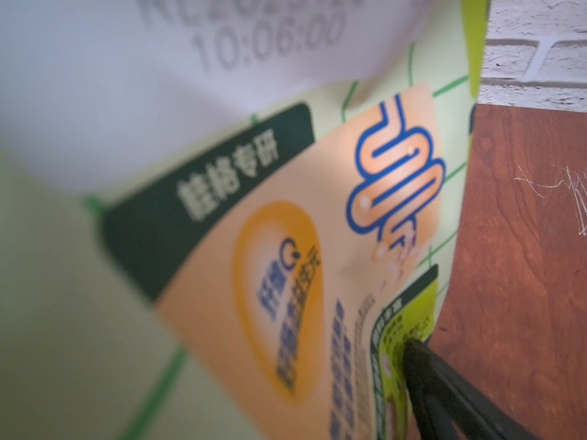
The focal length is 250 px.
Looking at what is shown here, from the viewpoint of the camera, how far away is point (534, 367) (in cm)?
14.3

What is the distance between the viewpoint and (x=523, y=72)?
35.1 cm

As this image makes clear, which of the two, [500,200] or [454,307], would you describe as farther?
[500,200]

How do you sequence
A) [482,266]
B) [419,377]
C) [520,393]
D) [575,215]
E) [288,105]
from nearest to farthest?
[288,105]
[419,377]
[520,393]
[482,266]
[575,215]

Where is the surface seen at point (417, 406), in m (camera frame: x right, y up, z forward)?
(0.043, -0.060, 0.088)

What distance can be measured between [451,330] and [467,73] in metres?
0.15

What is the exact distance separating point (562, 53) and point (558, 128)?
103 millimetres

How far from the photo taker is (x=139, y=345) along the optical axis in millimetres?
44

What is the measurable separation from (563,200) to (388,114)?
27.0 centimetres

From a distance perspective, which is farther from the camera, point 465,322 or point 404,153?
point 465,322

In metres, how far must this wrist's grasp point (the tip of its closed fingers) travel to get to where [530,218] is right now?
0.24

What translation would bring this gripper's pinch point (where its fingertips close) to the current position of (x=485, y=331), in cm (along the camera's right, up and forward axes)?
(12.2, -1.5, 6.2)

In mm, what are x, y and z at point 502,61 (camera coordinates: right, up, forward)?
(294, 209, 353)

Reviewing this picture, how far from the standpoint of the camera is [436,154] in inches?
2.86

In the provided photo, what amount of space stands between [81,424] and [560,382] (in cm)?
20.9

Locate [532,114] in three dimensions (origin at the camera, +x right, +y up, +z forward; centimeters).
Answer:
(31.4, 13.0, 33.3)

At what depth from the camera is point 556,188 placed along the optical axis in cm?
23.6

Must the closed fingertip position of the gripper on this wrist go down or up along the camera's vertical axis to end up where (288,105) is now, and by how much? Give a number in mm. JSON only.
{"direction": "up", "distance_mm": 70}

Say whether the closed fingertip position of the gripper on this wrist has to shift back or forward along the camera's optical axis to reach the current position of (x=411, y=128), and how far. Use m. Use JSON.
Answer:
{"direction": "back", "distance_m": 0.031}

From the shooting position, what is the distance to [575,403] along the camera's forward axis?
0.13 m

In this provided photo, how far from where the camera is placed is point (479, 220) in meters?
0.22

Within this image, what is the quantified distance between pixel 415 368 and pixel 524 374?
0.340ft

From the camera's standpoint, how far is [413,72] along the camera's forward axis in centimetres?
6.1

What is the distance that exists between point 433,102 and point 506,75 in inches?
16.92

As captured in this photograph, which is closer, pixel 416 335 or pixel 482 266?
pixel 416 335

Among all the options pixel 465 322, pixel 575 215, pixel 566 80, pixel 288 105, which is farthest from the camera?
pixel 566 80

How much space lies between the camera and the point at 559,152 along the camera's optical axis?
27.1cm
